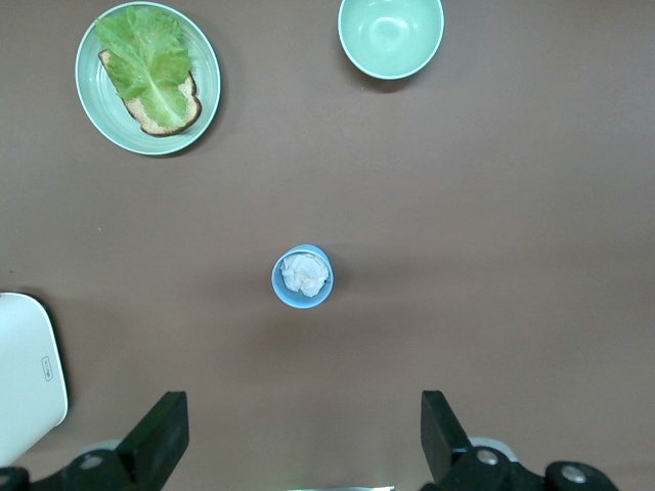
Depth estimate for the pale green bowl, please. Tell me briefly.
=> 21.2 inches or so.
